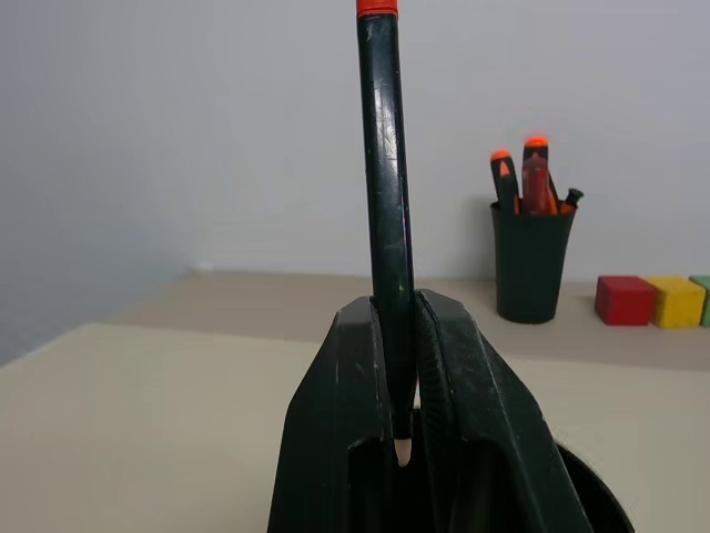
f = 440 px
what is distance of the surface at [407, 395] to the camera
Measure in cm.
It's about 9.6 cm away.
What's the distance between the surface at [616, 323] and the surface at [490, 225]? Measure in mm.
roughly 174 mm
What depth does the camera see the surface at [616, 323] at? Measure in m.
It's roughly 0.439 m from the lens.
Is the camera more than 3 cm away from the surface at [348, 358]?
Yes.
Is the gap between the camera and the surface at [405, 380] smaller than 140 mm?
Yes.
